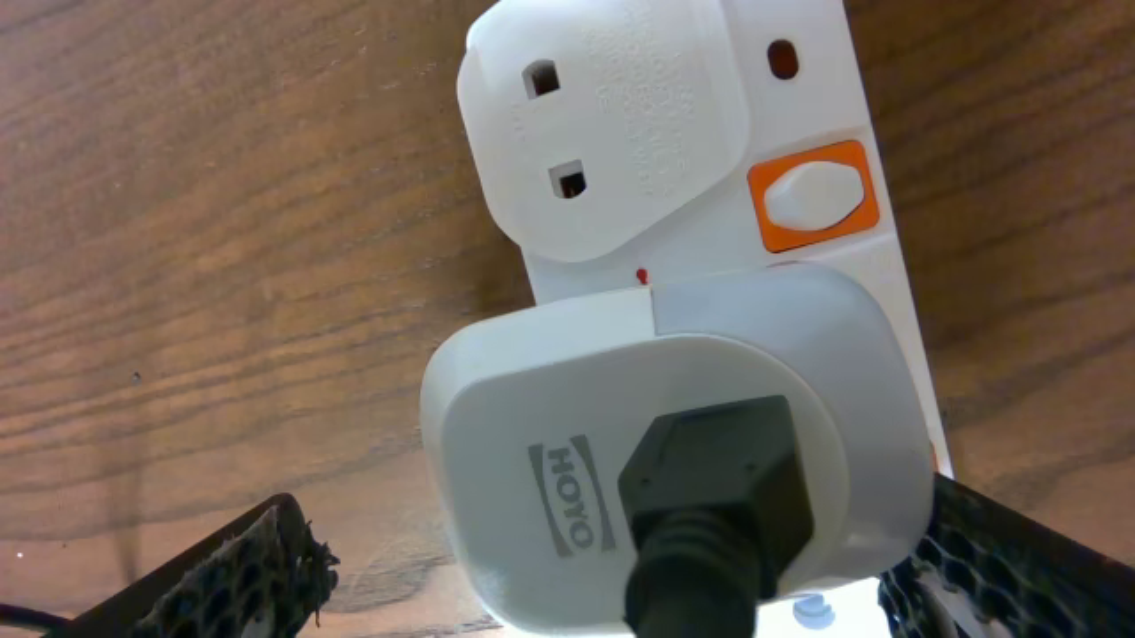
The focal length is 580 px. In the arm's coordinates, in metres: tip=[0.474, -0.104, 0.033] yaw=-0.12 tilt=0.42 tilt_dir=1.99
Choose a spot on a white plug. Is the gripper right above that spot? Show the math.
White plug: at (515, 443)
Spot straight below the gripper: (560, 527)
Gap right in the picture ~ -0.002 m
Gap up in the picture ~ 0.019 m
Picture right, in the arm's axes = (cos(yaw), sin(yaw)) = (cos(-0.12), sin(-0.12)) = (0.993, -0.120)
Picture up, in the arm's axes = (-sin(yaw), cos(yaw)) = (0.120, 0.993)
Move = gap right * picture right + gap up * picture up = -0.002 * (0.993, -0.120) + 0.019 * (0.120, 0.993) = (0.000, 0.019) m
New position = tip + move = (0.474, -0.104) + (0.000, 0.019) = (0.474, -0.085) m
Distance to move = sqrt(0.000**2 + 0.019**2) = 0.019 m
Lined up (within 0.02 m)? 0.019 < 0.02, so yes
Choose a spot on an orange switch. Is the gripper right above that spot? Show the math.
Orange switch: at (814, 195)
Spot straight below the gripper: (560, 527)
Gap right in the picture ~ 0.041 m
Gap up in the picture ~ 0.055 m
Picture right, in the arm's axes = (cos(yaw), sin(yaw)) = (cos(-0.12), sin(-0.12)) = (0.993, -0.120)
Picture up, in the arm's axes = (-sin(yaw), cos(yaw)) = (0.120, 0.993)
Move = gap right * picture right + gap up * picture up = 0.041 * (0.993, -0.120) + 0.055 * (0.120, 0.993) = (0.047, 0.050) m
New position = tip + move = (0.474, -0.104) + (0.047, 0.050) = (0.521, -0.054) m
Distance to move = sqrt(0.047**2 + 0.050**2) = 0.069 m
Lined up (within 0.02 m)? 0.069 >= 0.02, so no
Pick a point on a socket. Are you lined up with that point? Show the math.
Socket: at (834, 107)
Spot straight below the gripper: (560, 527)
Gap right in the picture ~ 0.044 m
Gap up in the picture ~ 0.071 m
Picture right, in the arm's axes = (cos(yaw), sin(yaw)) = (cos(-0.12), sin(-0.12)) = (0.993, -0.120)
Picture up, in the arm's axes = (-sin(yaw), cos(yaw)) = (0.120, 0.993)
Move = gap right * picture right + gap up * picture up = 0.044 * (0.993, -0.120) + 0.071 * (0.120, 0.993) = (0.052, 0.065) m
New position = tip + move = (0.474, -0.104) + (0.052, 0.065) = (0.526, -0.039) m
Distance to move = sqrt(0.052**2 + 0.065**2) = 0.083 m
Lined up (within 0.02 m)? 0.083 >= 0.02, so no
